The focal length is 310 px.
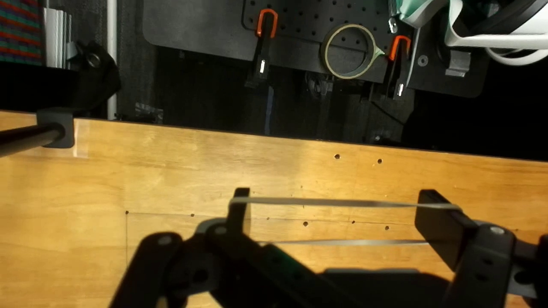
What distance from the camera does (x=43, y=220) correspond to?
50.1 cm

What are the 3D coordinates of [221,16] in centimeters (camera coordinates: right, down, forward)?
(-8.4, -21.6, 48.7)

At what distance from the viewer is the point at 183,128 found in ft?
1.677

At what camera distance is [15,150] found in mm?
380

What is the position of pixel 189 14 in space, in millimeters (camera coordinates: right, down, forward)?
(-131, -215, 479)

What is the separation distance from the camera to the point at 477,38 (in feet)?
1.333

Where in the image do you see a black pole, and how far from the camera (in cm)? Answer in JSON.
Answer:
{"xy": [34, 137], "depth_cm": 41.6}

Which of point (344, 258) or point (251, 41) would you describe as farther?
point (344, 258)

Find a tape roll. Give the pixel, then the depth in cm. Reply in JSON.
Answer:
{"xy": [328, 54], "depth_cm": 52.4}

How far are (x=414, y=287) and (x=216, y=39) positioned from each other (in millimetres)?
479

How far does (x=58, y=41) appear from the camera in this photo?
3.387 ft

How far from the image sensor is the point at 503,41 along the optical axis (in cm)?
40.4

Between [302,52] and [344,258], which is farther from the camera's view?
[344,258]

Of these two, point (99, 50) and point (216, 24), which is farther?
point (99, 50)

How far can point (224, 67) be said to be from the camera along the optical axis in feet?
3.970

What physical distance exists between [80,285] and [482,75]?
79.7 cm

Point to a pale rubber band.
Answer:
[326,202]

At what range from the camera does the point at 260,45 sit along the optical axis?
0.482m

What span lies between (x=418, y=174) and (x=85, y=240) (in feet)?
1.942

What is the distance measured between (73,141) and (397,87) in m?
0.525
